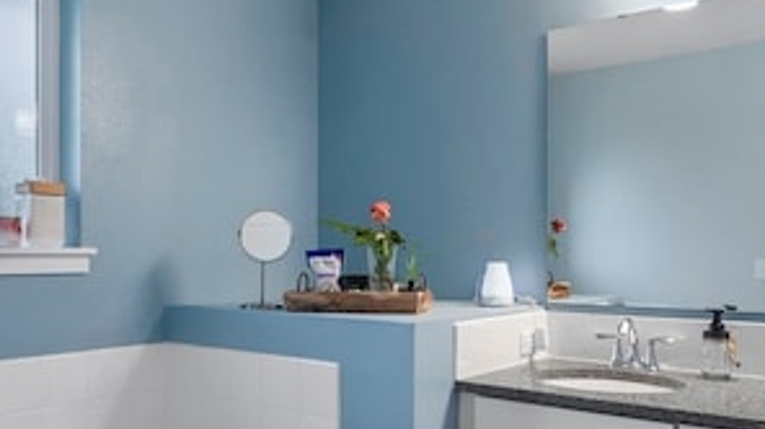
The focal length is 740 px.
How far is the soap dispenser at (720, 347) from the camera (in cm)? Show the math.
Opposite edges: (720, 307), (720, 379)
True size ≈ 19.8 cm
Apparent size = 379 − 307 = 72 px
Depth = focal length × true size ÷ apparent size = 740 × 19.8 ÷ 72 = 203.5 cm
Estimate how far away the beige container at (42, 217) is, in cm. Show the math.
Opposite edges: (42, 179), (42, 247)
True size ≈ 19.7 cm
Apparent size = 247 − 179 = 68 px
Depth = focal length × true size ÷ apparent size = 740 × 19.7 ÷ 68 = 214.4 cm
